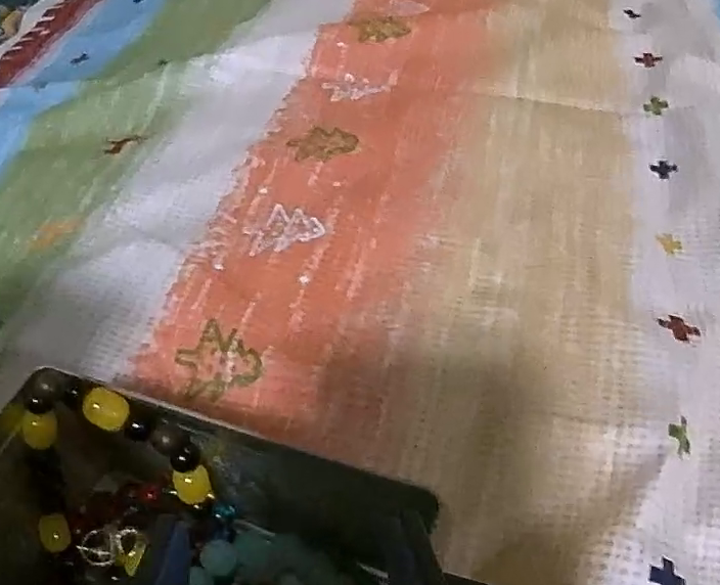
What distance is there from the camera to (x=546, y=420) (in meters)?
0.23

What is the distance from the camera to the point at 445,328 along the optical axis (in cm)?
25.9

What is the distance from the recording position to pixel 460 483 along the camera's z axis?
21.5 centimetres

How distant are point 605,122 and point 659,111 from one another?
40 mm

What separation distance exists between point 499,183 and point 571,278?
0.230ft

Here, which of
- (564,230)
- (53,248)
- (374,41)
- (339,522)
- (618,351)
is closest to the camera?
(339,522)

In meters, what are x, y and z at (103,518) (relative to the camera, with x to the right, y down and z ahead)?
(-0.093, 0.081, 0.205)

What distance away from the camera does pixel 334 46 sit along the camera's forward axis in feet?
1.36

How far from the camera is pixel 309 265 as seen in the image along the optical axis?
0.952 ft

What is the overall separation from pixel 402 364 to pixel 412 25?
0.29m

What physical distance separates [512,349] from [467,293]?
0.03m

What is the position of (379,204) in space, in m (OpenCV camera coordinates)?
(0.010, -0.044, 0.313)

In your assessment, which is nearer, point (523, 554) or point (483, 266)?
point (523, 554)

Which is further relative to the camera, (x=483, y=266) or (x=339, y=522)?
(x=483, y=266)

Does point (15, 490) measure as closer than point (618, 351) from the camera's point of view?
Yes

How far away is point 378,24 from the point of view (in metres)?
0.43

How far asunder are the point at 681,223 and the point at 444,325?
0.14 meters

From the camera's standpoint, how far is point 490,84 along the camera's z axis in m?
0.38

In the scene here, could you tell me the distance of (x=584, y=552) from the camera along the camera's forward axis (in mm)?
183

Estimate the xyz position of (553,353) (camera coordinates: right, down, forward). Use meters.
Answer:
(0.079, 0.023, 0.246)

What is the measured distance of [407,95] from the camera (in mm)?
377

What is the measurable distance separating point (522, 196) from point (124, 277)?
0.662 ft

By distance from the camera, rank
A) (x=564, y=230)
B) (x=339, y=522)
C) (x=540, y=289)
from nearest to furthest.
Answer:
(x=339, y=522)
(x=540, y=289)
(x=564, y=230)
